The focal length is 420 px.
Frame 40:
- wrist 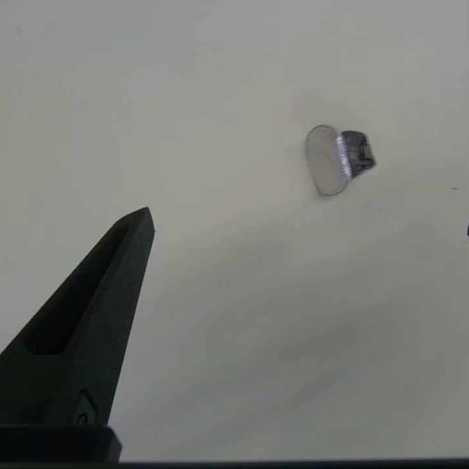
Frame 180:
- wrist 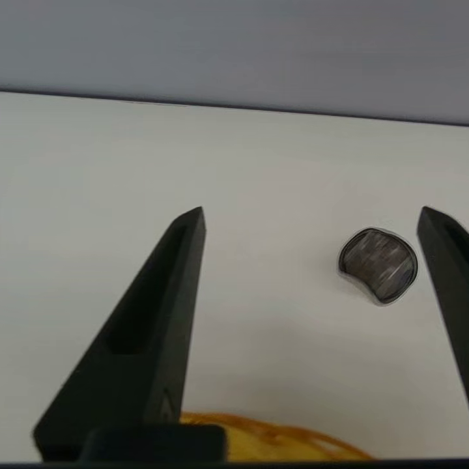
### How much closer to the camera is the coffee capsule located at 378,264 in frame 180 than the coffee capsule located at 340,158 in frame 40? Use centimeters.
3.5

